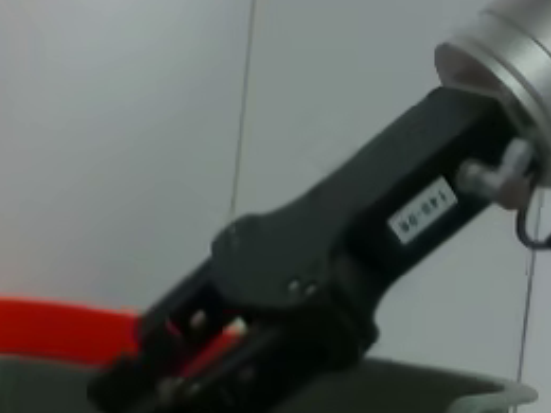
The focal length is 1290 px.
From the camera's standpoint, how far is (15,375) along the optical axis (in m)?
0.529

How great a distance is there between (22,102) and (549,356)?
543 millimetres

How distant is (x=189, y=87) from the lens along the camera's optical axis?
0.656 meters

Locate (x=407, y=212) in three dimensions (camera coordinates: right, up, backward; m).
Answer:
(0.041, -0.002, -0.405)

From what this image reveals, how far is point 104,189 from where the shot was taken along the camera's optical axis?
24.07 inches

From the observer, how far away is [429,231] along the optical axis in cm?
40.9

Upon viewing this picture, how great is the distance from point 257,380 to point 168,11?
0.936 ft

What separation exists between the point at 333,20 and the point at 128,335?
0.298 metres

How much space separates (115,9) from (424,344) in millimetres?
365

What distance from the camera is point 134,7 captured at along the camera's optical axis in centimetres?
62.0

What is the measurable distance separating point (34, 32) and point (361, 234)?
0.754 feet

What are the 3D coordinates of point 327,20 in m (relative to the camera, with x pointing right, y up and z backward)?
(0.029, 0.106, -0.748)

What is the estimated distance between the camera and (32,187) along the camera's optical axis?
575mm

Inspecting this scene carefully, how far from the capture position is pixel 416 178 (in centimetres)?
40.3

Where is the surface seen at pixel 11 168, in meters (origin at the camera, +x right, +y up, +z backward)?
(-0.116, 0.017, -0.564)

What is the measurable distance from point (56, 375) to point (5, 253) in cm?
6.8

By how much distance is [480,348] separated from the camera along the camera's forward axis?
0.933 m

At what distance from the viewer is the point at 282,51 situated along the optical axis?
715mm
